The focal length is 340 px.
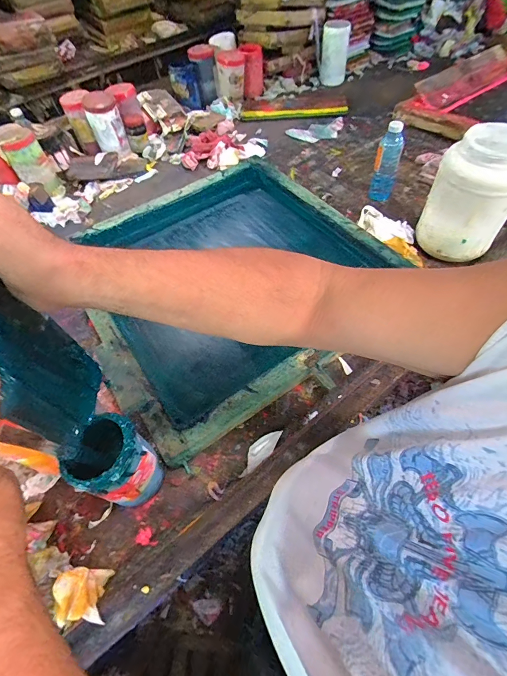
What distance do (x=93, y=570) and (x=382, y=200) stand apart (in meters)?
1.046

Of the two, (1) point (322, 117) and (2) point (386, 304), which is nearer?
(2) point (386, 304)

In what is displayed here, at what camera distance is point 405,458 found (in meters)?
0.284

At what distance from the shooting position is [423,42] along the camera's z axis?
5.008 ft

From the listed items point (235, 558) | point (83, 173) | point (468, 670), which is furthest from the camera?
point (235, 558)

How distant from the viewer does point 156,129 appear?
3.889ft

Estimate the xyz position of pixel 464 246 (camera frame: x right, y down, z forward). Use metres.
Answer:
(0.473, -0.205, 0.771)

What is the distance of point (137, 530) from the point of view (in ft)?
1.762

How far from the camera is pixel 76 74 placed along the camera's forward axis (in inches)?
58.08

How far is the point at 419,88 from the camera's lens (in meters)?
1.305

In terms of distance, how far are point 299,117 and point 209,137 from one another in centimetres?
34.2

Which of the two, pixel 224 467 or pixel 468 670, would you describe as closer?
pixel 468 670

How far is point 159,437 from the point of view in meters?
0.566

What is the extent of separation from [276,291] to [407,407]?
6.16 inches

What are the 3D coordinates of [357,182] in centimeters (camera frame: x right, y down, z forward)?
(31.2, -46.6, 103.1)

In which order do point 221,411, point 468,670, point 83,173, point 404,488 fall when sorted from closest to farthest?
point 468,670
point 404,488
point 221,411
point 83,173

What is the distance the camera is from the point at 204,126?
1.191 metres

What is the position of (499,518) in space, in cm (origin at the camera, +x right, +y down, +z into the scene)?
(14.8, 10.9, 20.8)

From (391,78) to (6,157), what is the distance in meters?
1.497

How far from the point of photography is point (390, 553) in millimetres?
264

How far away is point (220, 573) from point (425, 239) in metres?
1.346

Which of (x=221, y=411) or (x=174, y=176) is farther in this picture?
(x=174, y=176)

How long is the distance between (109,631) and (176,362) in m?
0.420
